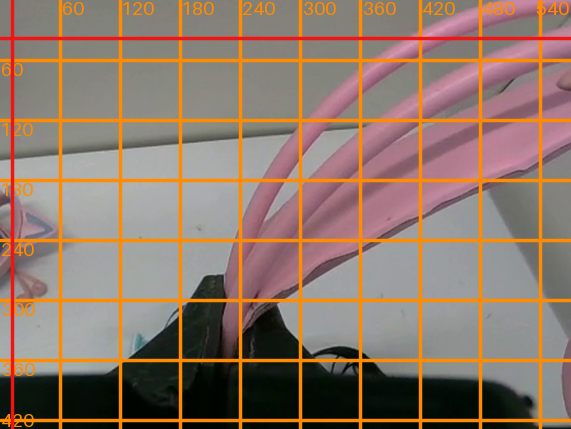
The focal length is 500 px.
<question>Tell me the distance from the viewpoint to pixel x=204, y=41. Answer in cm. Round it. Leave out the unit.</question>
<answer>60</answer>
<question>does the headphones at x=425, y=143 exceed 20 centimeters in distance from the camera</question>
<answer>No</answer>
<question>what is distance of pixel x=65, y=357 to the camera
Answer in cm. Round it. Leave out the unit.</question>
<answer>55</answer>
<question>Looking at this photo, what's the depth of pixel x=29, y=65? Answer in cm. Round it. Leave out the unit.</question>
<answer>54</answer>
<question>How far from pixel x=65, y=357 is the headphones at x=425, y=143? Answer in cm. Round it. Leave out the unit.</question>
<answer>56</answer>
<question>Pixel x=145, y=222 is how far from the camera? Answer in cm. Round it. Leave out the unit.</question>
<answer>67</answer>
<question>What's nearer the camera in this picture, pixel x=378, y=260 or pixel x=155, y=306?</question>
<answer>pixel x=155, y=306</answer>
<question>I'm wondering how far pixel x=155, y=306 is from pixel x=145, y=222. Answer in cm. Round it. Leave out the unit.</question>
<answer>12</answer>
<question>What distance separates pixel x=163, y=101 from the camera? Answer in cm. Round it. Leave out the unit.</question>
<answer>67</answer>
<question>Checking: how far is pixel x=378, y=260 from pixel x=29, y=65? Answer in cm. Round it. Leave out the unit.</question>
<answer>53</answer>
